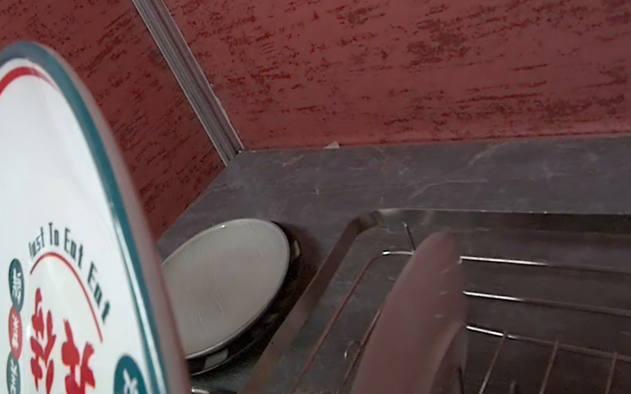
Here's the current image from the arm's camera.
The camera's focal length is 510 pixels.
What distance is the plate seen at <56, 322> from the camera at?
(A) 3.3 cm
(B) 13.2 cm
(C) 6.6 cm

B

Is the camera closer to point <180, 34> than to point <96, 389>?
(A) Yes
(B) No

B

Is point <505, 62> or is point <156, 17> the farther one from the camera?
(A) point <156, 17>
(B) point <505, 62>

A

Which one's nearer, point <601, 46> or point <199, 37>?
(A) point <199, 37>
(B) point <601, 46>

B

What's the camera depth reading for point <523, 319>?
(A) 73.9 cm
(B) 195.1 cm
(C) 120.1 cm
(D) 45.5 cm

D

